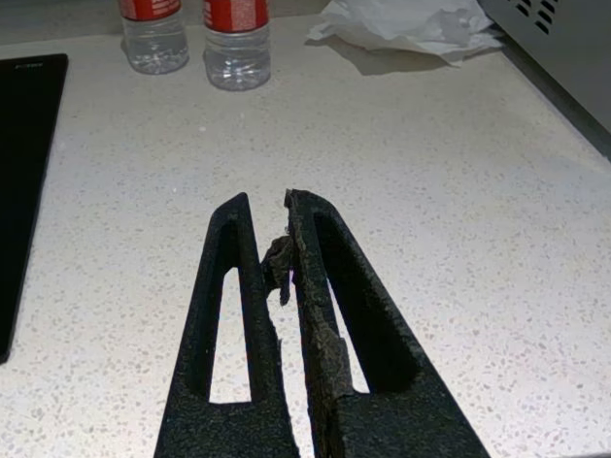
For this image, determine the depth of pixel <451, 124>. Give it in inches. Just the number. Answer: 23.4
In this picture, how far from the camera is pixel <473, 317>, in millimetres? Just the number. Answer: 420
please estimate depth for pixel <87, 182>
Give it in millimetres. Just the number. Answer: 518
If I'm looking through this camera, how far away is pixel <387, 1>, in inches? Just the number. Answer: 28.2
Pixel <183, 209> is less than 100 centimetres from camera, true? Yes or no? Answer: Yes.
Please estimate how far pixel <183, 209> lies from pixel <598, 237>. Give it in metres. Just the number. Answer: 0.310
